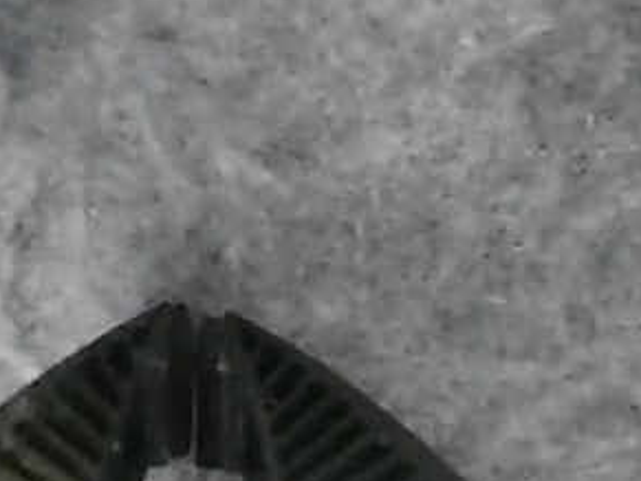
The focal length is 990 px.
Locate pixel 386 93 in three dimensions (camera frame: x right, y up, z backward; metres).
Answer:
(0.008, 0.018, -0.124)

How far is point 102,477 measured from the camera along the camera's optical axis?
98 millimetres

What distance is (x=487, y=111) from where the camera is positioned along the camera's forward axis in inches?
4.91

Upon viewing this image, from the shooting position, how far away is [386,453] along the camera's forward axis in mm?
104

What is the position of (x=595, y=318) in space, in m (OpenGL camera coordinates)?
(0.035, -0.010, -0.128)

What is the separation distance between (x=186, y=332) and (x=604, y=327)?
0.173 ft

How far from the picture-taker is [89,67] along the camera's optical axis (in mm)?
120

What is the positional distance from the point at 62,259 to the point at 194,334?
0.062 ft

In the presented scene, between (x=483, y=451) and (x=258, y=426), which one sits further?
(x=483, y=451)

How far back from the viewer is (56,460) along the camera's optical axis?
0.332ft

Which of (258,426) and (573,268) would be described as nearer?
(258,426)

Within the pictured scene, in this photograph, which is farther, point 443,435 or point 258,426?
point 443,435

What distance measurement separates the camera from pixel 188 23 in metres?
0.121

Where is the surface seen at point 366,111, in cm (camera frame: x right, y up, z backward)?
(0.6, 1.6, -12.4)

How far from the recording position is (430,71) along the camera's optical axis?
12.4 centimetres

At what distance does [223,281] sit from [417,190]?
2.7 cm

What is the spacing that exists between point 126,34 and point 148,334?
1.45 inches

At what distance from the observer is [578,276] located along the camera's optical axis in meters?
0.127

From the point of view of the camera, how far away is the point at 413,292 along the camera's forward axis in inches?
4.94

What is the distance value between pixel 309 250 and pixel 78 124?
0.033 metres

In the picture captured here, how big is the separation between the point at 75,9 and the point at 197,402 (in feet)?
0.167
